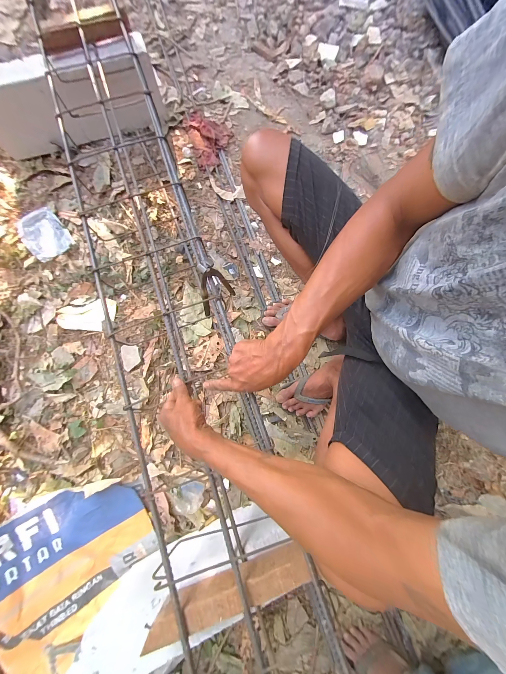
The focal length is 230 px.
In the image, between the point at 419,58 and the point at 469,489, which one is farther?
the point at 419,58

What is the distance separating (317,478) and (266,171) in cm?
52.7

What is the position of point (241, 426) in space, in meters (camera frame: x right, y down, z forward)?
(-0.032, 0.265, 0.685)

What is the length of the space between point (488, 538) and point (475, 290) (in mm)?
184

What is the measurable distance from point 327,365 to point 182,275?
21.07 inches

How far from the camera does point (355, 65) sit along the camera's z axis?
37.04 inches

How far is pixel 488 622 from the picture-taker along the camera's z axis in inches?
5.05

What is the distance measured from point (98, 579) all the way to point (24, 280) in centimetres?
87.4

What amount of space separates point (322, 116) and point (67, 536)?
1.58m

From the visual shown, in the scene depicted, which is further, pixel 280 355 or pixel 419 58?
pixel 419 58

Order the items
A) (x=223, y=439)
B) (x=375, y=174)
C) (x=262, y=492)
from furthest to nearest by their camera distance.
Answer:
(x=375, y=174) > (x=223, y=439) > (x=262, y=492)

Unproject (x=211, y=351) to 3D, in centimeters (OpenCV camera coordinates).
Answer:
(-12.7, 4.6, 71.6)

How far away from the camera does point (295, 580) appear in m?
0.38

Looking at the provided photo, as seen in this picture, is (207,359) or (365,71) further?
(365,71)

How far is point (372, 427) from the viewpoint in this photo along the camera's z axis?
1.196 ft

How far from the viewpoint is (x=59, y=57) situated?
2.112 ft

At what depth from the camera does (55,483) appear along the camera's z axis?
0.61 meters

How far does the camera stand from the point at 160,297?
18.93 inches

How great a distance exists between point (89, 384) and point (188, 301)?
0.38 metres

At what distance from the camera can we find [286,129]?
0.90 meters

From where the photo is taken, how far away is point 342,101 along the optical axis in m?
0.92

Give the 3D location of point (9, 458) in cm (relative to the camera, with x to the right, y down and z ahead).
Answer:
(-63.9, 31.9, 61.0)

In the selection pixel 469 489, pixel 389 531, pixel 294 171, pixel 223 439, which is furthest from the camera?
pixel 469 489
